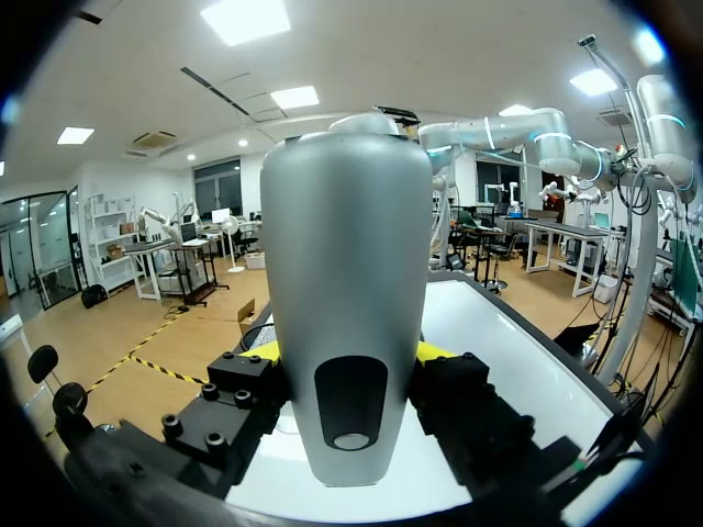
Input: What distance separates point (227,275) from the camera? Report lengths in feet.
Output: 11.6
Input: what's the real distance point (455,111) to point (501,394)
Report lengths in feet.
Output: 14.3
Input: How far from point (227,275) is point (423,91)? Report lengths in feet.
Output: 13.9
